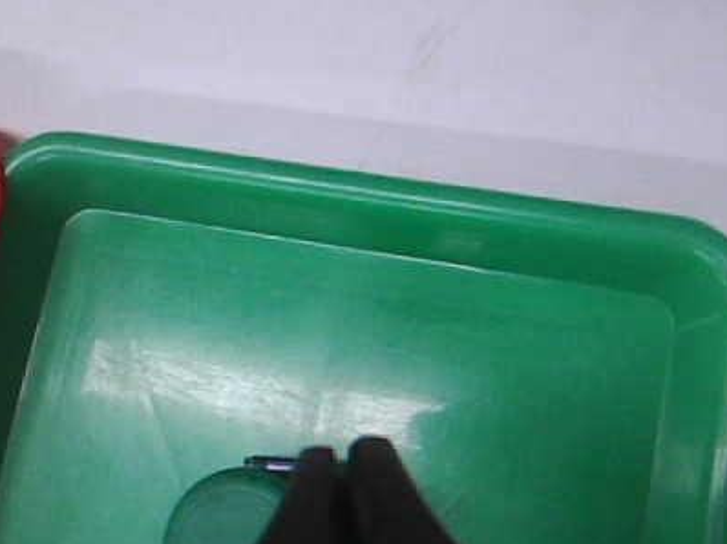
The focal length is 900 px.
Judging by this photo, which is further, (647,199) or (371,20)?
(371,20)

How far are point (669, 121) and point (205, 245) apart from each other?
6.35 inches

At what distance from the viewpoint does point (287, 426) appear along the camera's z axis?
11.66 inches

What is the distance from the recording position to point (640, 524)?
279 millimetres

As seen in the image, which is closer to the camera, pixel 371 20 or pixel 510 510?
pixel 510 510

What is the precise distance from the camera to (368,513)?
93 millimetres

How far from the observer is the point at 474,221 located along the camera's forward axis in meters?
0.278

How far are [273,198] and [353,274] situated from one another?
39mm

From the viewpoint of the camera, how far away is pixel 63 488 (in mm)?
298

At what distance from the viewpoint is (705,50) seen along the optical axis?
0.305 metres

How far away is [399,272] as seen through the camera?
0.990 feet

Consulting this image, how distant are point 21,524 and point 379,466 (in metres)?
0.232

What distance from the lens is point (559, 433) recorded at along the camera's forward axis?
28.7 cm

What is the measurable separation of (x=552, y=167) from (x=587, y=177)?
0.039ft

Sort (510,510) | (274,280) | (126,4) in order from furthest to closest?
(126,4) > (274,280) > (510,510)

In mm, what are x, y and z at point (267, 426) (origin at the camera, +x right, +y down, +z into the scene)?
(-32, 51, 297)

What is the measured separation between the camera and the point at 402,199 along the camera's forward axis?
0.918ft

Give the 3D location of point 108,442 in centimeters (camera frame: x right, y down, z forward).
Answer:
(-8.5, 5.7, 30.0)

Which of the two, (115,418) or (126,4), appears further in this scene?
(126,4)

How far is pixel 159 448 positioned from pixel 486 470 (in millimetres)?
108

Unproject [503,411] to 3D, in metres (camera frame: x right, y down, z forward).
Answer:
(0.045, 0.045, 0.290)

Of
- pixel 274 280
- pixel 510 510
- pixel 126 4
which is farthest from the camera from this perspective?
pixel 126 4

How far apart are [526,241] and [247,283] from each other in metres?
0.095
